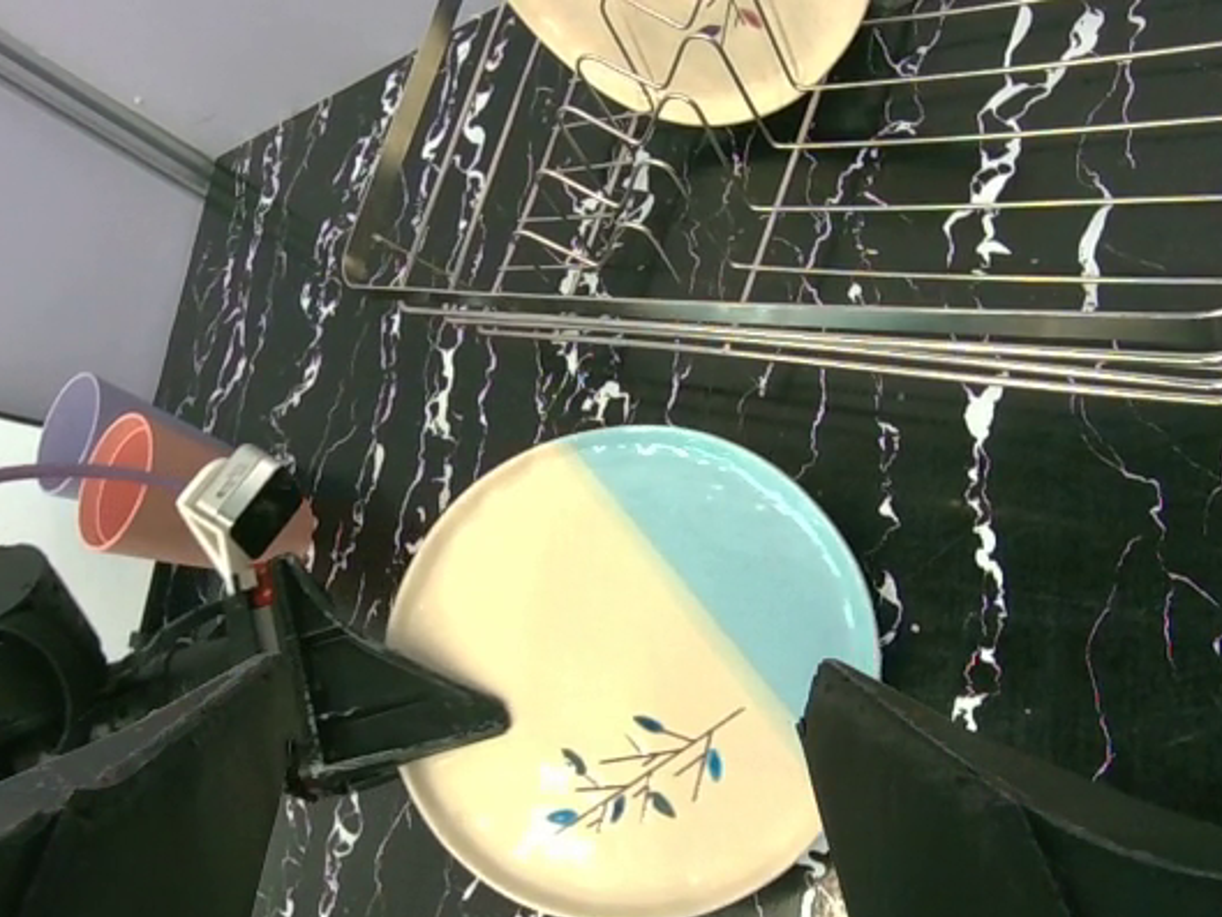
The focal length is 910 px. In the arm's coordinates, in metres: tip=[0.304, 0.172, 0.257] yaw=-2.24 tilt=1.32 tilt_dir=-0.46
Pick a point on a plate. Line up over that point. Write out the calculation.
Plate: pixel (701, 578)
Spot straight below the gripper: (972, 806)
Error right in the image ≈ -0.081 m
Error up in the image ≈ 0.096 m
Image right, in the arm's axes = (cos(yaw), sin(yaw)) = (cos(-2.24), sin(-2.24)) = (-0.620, -0.784)
Image up, in the arm's axes = (-sin(yaw), cos(yaw)) = (0.784, -0.620)
Move = error right × image right + error up × image up = -0.081 × (-0.620, -0.784) + 0.096 × (0.784, -0.620) = (0.125, 0.004) m
Goal = tip + move = (0.304, 0.172) + (0.125, 0.004) = (0.429, 0.176) m
Distance to move = √(0.125² + 0.004²) = 0.125 m
Lined up before the move (within 0.02 m)? 0.125 ≥ 0.02, so no
